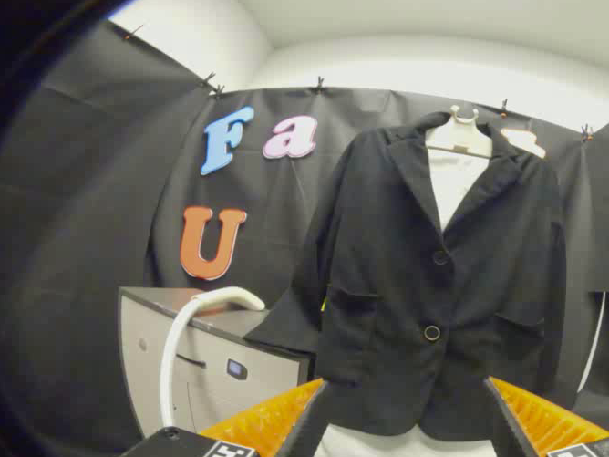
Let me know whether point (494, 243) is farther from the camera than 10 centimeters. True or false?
true
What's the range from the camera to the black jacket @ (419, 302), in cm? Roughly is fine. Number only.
37
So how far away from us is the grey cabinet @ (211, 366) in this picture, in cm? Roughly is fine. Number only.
46
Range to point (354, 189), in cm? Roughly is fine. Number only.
49
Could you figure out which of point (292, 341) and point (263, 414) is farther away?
point (292, 341)
